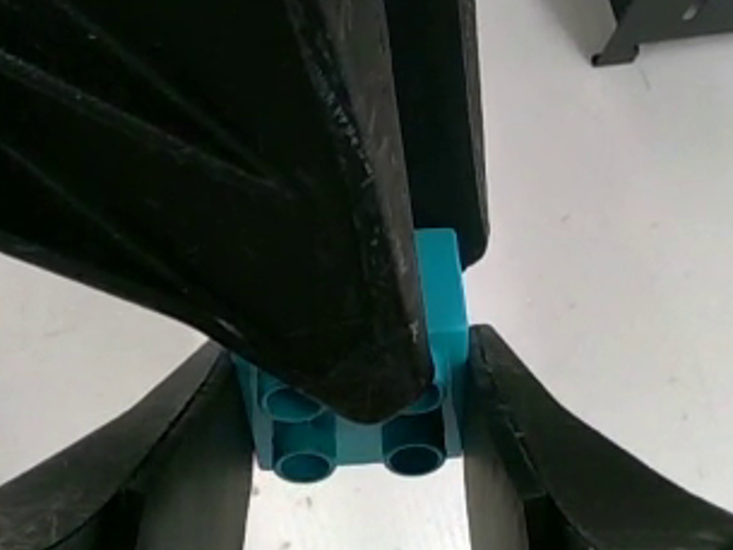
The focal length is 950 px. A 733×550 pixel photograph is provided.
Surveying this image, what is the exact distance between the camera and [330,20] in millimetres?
82

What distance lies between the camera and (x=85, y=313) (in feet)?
1.281

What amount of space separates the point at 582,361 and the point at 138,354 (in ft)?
0.596

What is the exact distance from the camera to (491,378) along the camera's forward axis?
0.118m

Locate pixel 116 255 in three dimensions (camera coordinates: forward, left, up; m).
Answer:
(0.107, 0.028, 0.002)

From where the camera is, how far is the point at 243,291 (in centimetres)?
10.9

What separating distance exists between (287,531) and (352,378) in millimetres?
272

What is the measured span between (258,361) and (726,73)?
0.383 meters

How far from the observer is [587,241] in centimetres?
41.0

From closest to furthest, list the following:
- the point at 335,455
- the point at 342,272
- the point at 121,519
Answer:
the point at 121,519, the point at 342,272, the point at 335,455

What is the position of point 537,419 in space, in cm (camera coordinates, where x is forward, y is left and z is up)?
(10.3, -1.8, -1.5)

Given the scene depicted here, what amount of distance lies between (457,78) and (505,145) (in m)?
0.307

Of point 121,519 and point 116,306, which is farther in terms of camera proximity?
point 116,306

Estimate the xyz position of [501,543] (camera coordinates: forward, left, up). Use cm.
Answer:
(9.4, -1.3, -2.6)

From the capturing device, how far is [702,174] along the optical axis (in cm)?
42.1

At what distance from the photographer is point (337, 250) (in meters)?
0.102

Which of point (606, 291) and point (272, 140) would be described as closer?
point (272, 140)

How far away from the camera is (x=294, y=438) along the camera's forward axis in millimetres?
138

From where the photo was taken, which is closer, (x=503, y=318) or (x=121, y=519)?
(x=121, y=519)

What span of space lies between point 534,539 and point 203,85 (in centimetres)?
5.1

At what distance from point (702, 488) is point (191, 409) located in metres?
0.323

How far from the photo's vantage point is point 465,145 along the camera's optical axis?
0.124m

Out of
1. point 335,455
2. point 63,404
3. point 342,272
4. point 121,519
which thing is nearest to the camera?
point 121,519
